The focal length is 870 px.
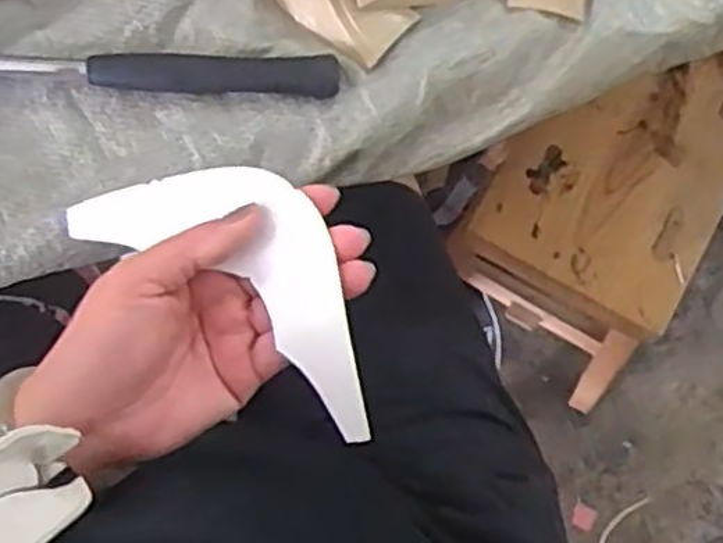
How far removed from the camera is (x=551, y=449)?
1160mm

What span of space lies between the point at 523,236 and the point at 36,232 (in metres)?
0.43

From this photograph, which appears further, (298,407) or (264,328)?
(298,407)

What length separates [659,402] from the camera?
1.16m

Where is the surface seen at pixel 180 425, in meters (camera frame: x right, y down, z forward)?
(-0.077, 0.066, 0.378)

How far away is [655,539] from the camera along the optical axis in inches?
43.34

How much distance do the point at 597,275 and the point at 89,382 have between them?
0.50 metres

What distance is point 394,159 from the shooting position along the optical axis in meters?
0.51

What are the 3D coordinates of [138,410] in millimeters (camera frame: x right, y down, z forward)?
(-94, 58, 372)

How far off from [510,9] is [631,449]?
2.587ft

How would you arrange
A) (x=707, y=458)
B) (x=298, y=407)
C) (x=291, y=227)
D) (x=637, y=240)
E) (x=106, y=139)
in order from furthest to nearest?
(x=707, y=458), (x=637, y=240), (x=298, y=407), (x=106, y=139), (x=291, y=227)

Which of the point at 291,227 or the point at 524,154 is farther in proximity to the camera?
the point at 524,154

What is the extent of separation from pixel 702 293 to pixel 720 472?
243 mm

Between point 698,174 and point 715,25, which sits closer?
point 715,25

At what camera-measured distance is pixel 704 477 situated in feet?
3.69

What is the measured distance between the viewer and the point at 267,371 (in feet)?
1.28

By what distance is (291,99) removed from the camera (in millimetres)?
490

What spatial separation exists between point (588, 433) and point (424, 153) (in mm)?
751

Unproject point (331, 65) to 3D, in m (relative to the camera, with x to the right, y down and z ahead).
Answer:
(-0.017, -0.115, 0.486)

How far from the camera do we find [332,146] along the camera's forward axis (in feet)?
1.60

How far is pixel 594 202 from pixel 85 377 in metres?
0.52

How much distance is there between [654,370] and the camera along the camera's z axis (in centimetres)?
116.8

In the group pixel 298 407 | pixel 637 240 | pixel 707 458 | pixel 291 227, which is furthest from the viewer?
pixel 707 458
